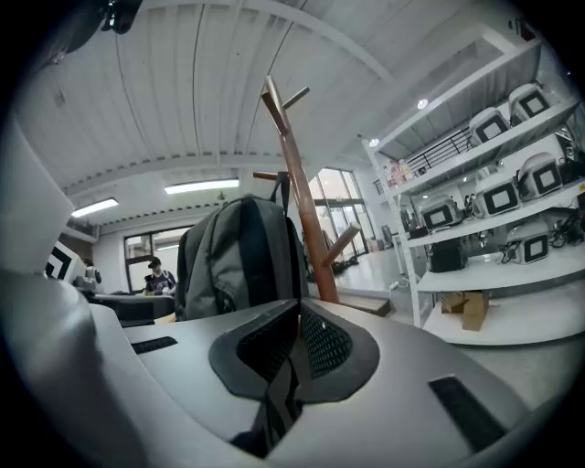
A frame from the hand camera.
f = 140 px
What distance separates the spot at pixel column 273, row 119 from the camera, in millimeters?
225 millimeters
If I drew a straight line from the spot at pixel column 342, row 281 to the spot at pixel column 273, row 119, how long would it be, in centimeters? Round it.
315 centimeters
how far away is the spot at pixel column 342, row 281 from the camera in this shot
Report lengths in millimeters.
2915 millimeters
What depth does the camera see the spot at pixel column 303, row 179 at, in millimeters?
244 millimeters
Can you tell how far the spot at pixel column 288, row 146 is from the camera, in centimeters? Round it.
25 centimeters
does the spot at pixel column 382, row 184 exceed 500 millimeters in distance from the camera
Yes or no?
yes
